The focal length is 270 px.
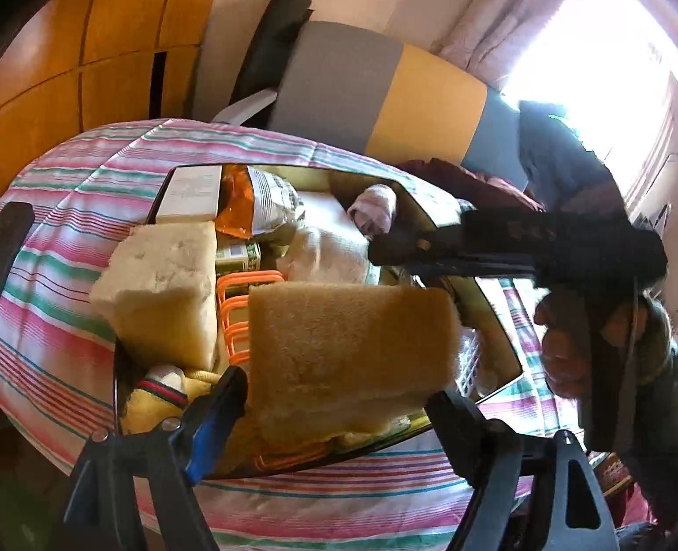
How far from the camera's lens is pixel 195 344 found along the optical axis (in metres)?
0.12

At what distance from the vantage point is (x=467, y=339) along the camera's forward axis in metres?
0.20

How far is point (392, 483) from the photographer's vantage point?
14.2cm

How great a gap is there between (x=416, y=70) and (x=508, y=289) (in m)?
0.88

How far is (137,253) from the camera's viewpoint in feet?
0.36

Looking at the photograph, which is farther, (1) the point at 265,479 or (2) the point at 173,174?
(2) the point at 173,174

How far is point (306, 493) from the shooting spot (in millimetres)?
126

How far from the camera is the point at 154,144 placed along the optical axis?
1.120ft

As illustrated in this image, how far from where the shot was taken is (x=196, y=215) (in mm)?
181

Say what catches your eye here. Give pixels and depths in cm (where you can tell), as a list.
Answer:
- grey-yellow chair (381, 89): 80.8 cm
- window (602, 53)
- tan rectangular sponge (350, 353): 8.8 cm

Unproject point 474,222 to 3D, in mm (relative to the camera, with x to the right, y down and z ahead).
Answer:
(53, -22, 96)

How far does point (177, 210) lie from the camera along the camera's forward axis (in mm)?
178

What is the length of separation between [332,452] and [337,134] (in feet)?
3.27

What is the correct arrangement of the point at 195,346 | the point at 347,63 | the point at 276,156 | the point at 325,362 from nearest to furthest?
the point at 325,362, the point at 195,346, the point at 276,156, the point at 347,63

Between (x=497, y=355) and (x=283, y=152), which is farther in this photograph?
(x=283, y=152)

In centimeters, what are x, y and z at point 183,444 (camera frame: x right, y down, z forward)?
(-4.6, 4.9, 5.9)

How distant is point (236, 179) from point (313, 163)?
8.62 inches
